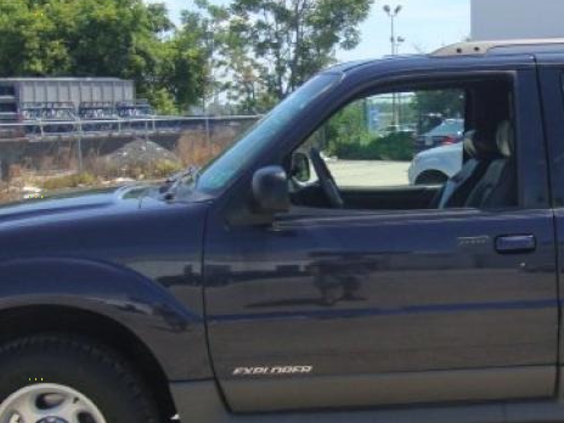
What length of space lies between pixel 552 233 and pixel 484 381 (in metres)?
0.68

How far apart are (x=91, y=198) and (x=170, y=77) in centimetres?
4631

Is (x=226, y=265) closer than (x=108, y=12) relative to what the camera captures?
Yes

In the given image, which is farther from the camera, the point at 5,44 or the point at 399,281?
the point at 5,44

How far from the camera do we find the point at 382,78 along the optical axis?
4.57m

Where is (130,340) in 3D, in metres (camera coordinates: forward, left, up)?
(4.54, 0.63, -0.55)

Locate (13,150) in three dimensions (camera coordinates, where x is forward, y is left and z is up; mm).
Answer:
(27285, 6622, 1519)

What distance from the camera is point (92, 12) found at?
47.8 metres

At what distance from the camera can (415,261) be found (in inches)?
168

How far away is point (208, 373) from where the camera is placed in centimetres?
433

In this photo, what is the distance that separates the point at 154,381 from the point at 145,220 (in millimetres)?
754

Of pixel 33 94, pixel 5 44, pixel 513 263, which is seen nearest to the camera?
pixel 513 263

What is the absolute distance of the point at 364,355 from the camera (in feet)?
14.0

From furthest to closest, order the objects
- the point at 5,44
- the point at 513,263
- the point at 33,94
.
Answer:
the point at 5,44, the point at 33,94, the point at 513,263

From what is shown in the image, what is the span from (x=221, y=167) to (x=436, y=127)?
1186mm

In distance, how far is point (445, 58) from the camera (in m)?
4.59

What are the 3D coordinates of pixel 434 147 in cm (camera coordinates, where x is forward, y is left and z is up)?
(557, -81, 34)

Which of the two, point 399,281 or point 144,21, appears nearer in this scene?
point 399,281

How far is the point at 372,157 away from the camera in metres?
6.67

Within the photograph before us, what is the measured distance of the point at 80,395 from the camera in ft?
14.3

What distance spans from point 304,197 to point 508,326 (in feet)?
3.56

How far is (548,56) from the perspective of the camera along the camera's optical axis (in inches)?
180

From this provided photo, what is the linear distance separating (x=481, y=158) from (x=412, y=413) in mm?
1234
